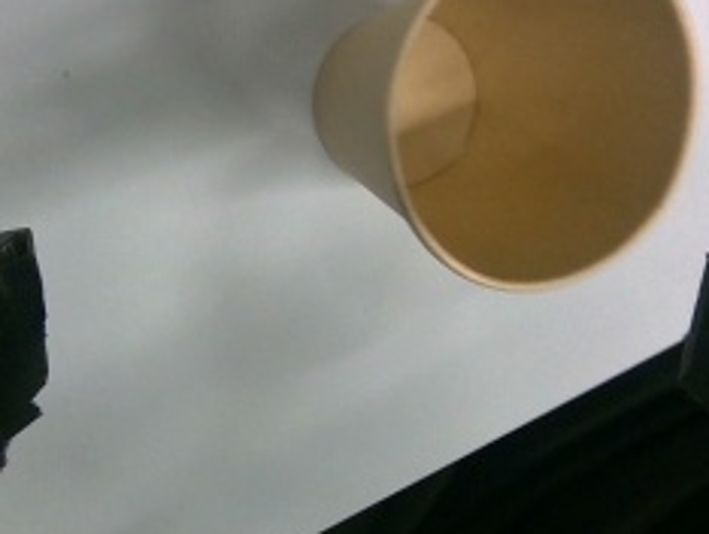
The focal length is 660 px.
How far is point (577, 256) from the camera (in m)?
0.14
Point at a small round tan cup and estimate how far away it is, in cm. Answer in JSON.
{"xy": [504, 101], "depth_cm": 19.8}
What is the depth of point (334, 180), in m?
0.21
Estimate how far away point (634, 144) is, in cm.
15.4
